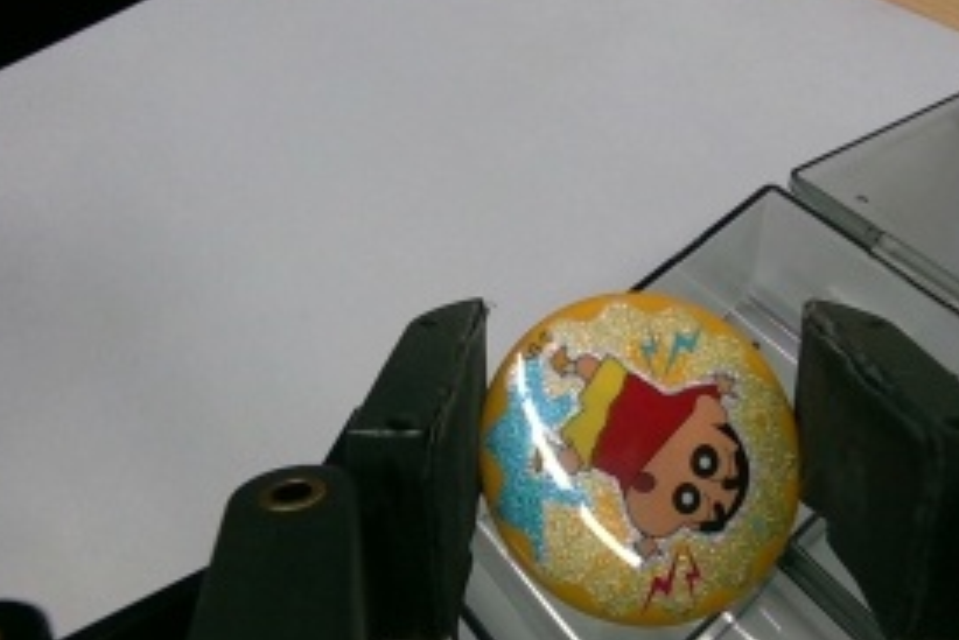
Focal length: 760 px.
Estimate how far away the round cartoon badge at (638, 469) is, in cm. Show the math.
Actual span ≈ 3.8 cm
Edge pixels: (638, 295), (638, 624)
Span in pixels = 624 − 295 = 329 px
Distance = focal length × actual span ÷ span in pixels = 760 × 3.8 ÷ 329 = 8.8 cm
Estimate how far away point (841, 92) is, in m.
0.278
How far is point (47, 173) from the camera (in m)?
0.292
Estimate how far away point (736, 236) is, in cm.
19.5
